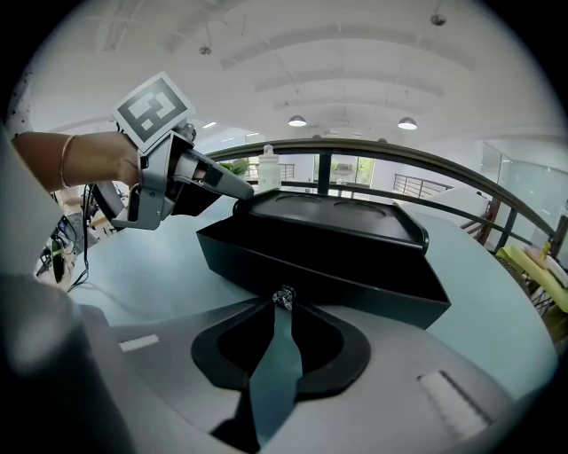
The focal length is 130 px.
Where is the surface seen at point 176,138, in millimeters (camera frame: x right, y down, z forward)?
(-103, -86, 92)

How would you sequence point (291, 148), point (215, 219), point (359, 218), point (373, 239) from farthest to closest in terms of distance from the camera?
point (291, 148) > point (215, 219) > point (359, 218) > point (373, 239)

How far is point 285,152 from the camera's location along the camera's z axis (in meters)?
0.681

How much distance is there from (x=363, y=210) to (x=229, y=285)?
0.224 m

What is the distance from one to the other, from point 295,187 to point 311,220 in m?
0.662

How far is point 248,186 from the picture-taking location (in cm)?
17.5

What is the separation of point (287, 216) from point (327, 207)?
71 mm

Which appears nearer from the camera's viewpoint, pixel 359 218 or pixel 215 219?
pixel 359 218

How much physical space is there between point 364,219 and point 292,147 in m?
0.647

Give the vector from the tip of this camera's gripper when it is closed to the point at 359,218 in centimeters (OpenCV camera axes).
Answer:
(10.3, -6.7, 5.2)

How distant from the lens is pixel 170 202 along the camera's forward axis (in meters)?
0.126

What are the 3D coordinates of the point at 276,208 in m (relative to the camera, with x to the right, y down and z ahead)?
(-0.011, -0.029, 0.184)

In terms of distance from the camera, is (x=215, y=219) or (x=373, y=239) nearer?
(x=373, y=239)

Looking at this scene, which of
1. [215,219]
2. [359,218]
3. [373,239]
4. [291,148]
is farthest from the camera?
[291,148]

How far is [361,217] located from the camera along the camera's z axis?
161 millimetres

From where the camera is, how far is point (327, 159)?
2.009ft

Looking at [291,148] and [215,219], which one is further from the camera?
[291,148]

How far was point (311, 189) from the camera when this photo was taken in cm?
76.3

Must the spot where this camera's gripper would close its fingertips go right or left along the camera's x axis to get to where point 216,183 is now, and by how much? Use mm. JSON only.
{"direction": "left", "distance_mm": 73}

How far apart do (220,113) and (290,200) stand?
4.772 metres

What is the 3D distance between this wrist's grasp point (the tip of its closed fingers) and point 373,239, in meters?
0.105

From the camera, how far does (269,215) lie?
0.163m

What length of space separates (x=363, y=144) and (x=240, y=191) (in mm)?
636

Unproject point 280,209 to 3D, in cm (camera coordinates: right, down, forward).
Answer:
(-0.5, -2.7, 18.2)

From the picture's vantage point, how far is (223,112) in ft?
9.897

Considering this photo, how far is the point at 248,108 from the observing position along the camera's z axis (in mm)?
3312
